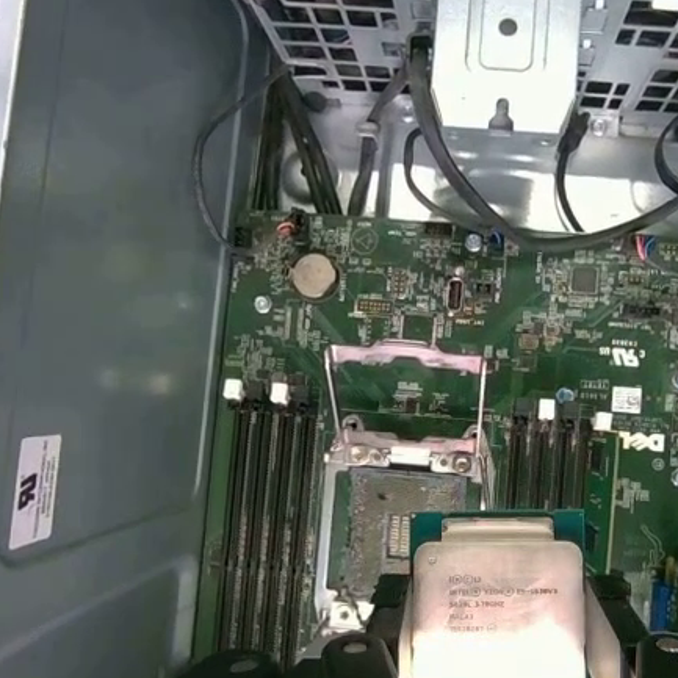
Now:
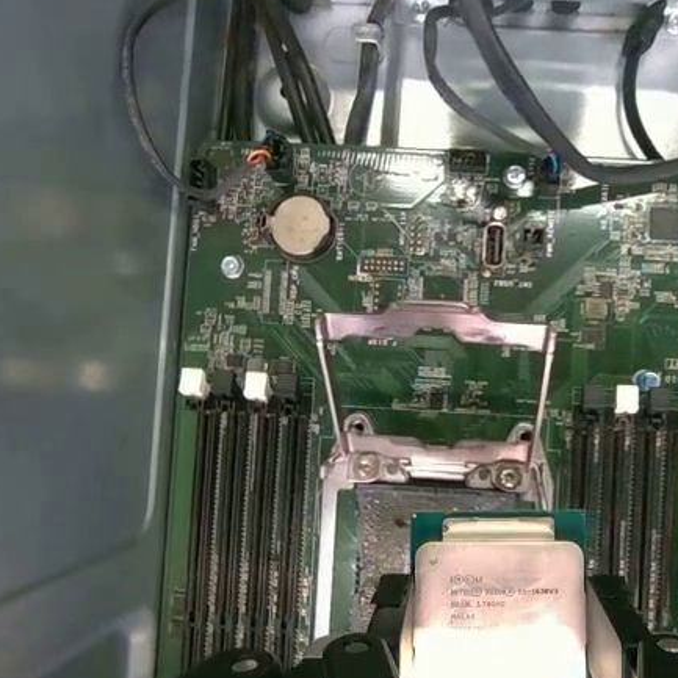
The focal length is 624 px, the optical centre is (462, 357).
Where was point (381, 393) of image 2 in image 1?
[370, 400]
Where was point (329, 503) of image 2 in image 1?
[330, 481]
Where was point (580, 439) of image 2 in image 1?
[515, 438]
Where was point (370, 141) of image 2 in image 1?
[367, 211]
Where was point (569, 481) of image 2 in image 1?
[507, 469]
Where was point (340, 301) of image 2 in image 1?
[342, 331]
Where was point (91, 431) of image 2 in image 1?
[165, 422]
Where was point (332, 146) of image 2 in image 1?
[339, 215]
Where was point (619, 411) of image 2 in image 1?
[541, 417]
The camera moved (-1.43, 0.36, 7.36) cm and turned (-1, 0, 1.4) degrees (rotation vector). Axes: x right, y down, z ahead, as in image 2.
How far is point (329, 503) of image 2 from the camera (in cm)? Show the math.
Same point in image 1: (330, 481)
Lens distortion: small
With the camera's turn undone = (330, 481) rotated by (1, 0, -1.4) degrees = (333, 473)
Disparity in y = 473 - 503 = -30 px
Pixels from centre = 473 - 357 = 116 px
Depth = (focal length * move down - pixels from centre * move ahead) / disparity = (624 * 0.36 - 116 * 7.36) / (-30) = (224.64 - 853.76) / (-30) = -629.12 / (-30) = 21.0 cm
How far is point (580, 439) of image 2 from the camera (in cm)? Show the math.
Same point in image 1: (515, 438)
Lens distortion: small
With the camera's turn undone = (515, 438) rotated by (1, 0, -1.4) degrees = (517, 426)
Disparity in x = 517 - 580 = -63 px
Pixels from centre = 517 - 462 = 55 px
Depth = (focal length * move right - pixels from centre * move ahead) / disparity = (624 * (-1.43) - 55 * 7.36) / (-63) = (-892.32 - 404.8) / (-63) = -1297.12 / (-63) = 20.6 cm
